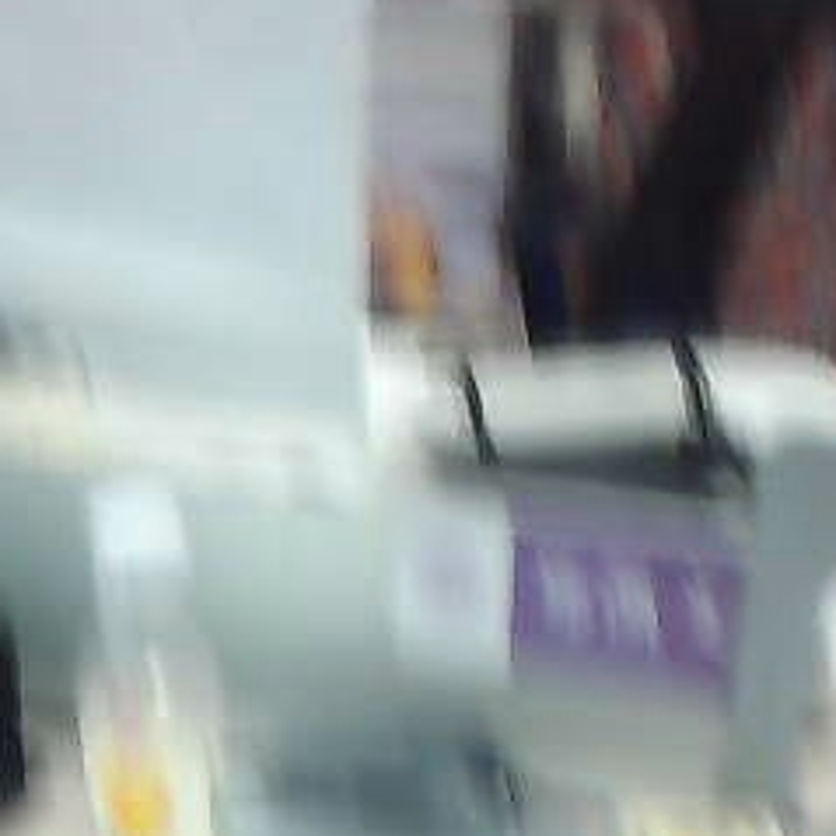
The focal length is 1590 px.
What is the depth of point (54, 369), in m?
0.973
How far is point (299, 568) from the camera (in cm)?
81.7
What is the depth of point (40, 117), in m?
0.915
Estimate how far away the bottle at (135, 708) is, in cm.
69.3
